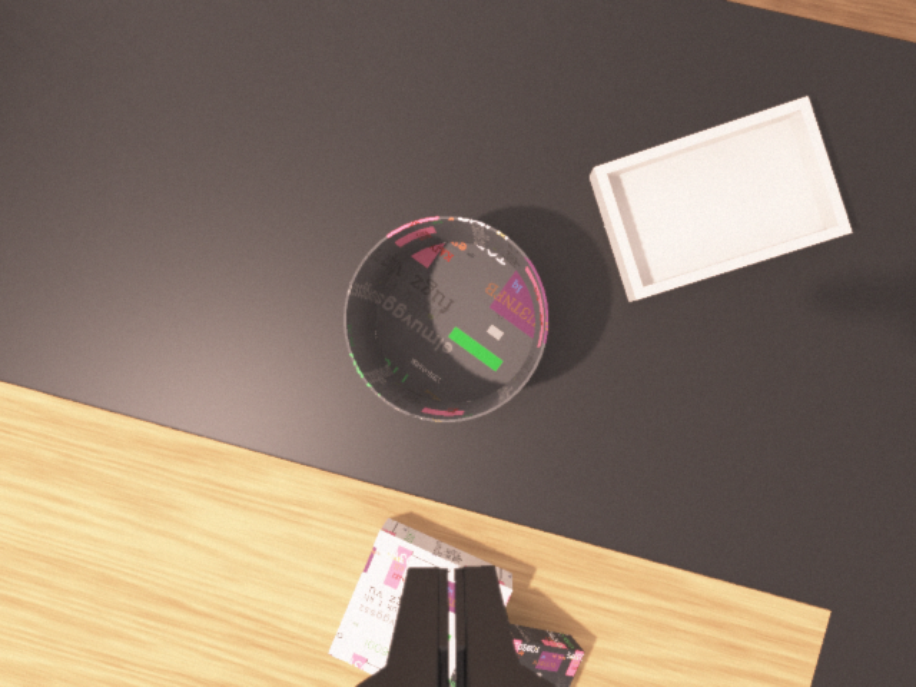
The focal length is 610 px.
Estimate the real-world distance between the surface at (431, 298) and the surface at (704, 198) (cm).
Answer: 19.8
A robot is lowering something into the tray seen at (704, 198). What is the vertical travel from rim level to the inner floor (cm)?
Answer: 1.7
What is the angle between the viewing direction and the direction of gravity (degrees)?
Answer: 5
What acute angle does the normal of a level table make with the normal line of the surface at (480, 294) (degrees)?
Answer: 0
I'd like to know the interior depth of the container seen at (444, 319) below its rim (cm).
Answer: 7.0
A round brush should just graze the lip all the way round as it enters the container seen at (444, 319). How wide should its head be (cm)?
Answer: 11.8
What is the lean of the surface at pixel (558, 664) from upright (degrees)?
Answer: 62
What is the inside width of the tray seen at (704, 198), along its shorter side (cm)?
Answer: 7.8
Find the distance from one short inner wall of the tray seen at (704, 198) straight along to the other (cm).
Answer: 12.8
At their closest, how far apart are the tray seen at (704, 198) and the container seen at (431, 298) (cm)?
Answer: 6.0
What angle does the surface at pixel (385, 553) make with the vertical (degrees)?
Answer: 90
